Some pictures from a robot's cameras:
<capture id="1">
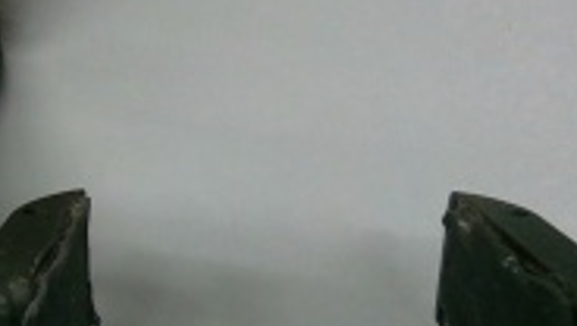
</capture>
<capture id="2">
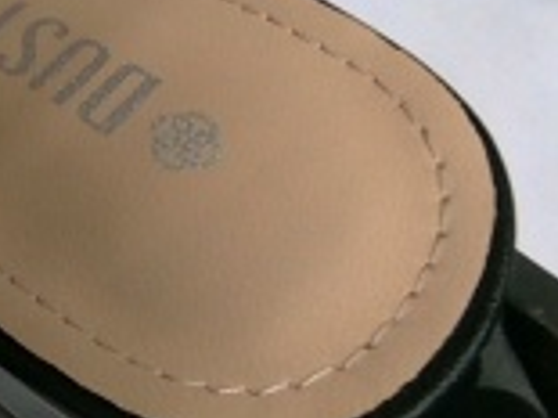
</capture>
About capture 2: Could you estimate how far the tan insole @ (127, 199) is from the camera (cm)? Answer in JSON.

{"estimate_cm": 7.8}

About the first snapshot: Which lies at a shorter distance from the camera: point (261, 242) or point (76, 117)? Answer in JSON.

{"estimate": "point (261, 242)"}

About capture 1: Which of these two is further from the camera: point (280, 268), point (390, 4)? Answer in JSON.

{"estimate": "point (390, 4)"}

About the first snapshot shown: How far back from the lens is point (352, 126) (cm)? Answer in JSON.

{"estimate_cm": 16.0}

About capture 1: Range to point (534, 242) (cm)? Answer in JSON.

{"estimate_cm": 8.6}

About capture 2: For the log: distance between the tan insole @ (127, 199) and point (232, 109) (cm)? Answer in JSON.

{"estimate_cm": 1.5}

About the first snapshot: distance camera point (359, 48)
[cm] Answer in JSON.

{"estimate_cm": 17.5}

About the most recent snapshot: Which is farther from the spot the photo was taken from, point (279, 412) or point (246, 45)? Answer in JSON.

{"estimate": "point (246, 45)"}

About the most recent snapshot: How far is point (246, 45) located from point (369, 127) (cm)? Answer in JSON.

{"estimate_cm": 1.7}

